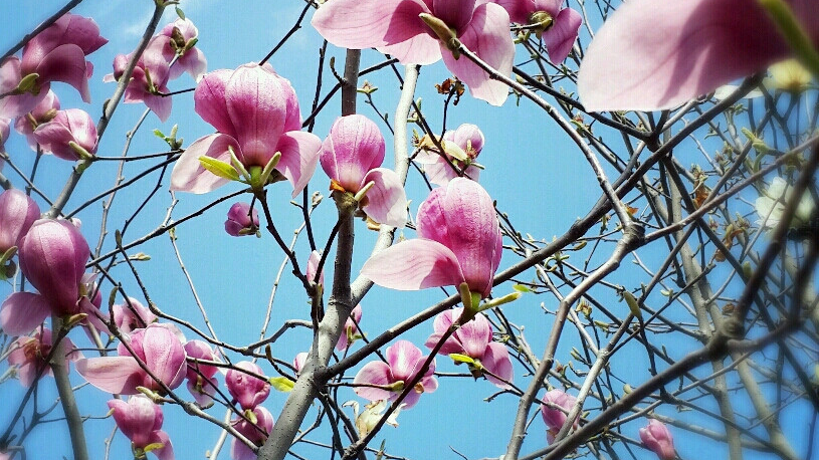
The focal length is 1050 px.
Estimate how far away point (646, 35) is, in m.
0.357
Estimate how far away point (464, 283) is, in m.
0.624
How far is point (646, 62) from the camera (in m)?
0.361
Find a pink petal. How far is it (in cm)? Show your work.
Position in the image: (677, 43)
Edge pixels: (578, 80), (761, 10)
Apparent span = √((761 − 578)² + (80 − 10)²) = 196 px
Real span ≈ 6.6 cm
Depth = focal length × real span / apparent span = 1050 × 6.6 / 196 = 35.4 cm
